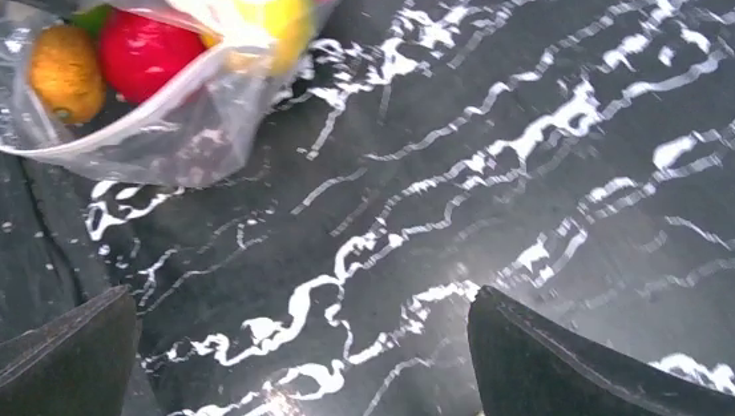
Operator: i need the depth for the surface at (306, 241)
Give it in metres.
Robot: 0.358 metres
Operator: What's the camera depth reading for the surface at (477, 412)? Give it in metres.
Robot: 0.316 metres
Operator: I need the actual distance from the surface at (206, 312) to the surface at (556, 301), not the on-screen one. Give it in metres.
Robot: 0.206 metres
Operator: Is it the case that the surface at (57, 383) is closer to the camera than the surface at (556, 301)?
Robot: yes
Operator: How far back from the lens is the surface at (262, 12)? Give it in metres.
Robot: 0.322 metres
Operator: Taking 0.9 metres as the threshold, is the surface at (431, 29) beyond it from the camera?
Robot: no
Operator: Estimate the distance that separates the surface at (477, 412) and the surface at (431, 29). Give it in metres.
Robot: 0.244 metres
